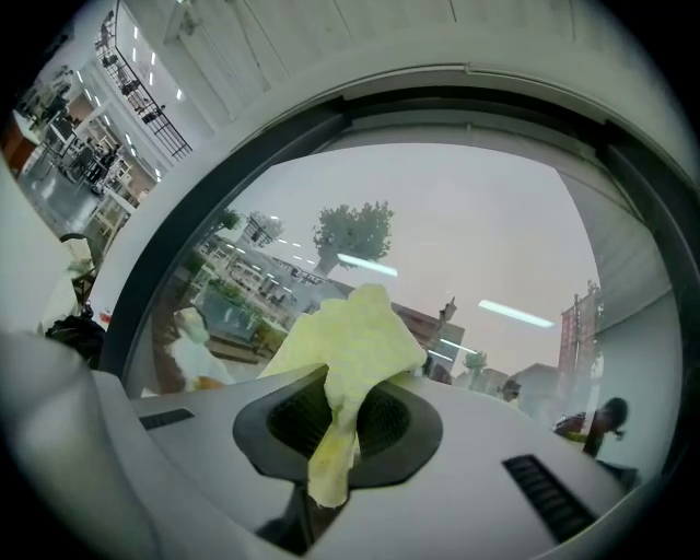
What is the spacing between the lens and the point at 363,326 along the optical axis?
80mm

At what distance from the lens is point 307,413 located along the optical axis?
0.221ft

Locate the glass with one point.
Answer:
[458,231]

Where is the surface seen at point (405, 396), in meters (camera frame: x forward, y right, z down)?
(0.062, 0.026, 0.052)

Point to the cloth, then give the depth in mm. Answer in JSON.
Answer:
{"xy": [349, 345], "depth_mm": 79}

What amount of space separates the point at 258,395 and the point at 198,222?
0.79 m

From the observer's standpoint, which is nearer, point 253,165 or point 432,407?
point 432,407

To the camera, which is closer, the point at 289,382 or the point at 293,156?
the point at 289,382

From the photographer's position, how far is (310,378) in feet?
0.24

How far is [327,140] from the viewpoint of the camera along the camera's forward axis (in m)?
0.90

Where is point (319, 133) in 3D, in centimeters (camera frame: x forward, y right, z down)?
(83.2, -17.5, -92.6)

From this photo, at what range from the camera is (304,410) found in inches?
2.60

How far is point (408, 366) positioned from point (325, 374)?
4.2cm

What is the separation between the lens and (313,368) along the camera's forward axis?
8.2cm

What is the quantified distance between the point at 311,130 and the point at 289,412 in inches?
47.96

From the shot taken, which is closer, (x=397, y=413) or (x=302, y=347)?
(x=397, y=413)

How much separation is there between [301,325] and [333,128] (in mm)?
1317

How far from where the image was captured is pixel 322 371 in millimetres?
79

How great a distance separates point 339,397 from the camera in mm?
72
